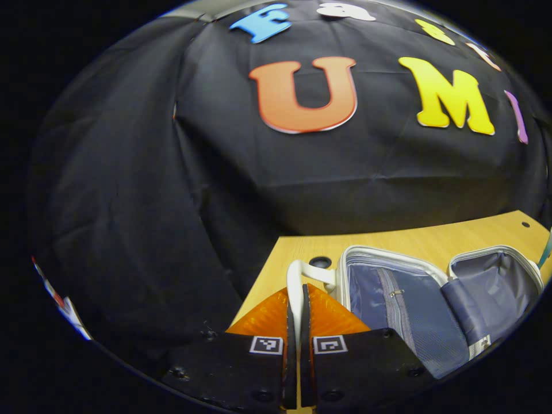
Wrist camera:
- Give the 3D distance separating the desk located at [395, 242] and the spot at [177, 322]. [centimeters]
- Around 75.2cm, point to point.
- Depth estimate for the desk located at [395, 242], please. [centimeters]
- About 39.7cm.
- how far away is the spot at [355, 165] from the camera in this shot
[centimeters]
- I'd estimate 44.0cm.
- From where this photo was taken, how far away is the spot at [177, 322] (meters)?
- Looks like 0.447m.
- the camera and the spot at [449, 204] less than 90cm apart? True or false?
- True.
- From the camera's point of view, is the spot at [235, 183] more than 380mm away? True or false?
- True.
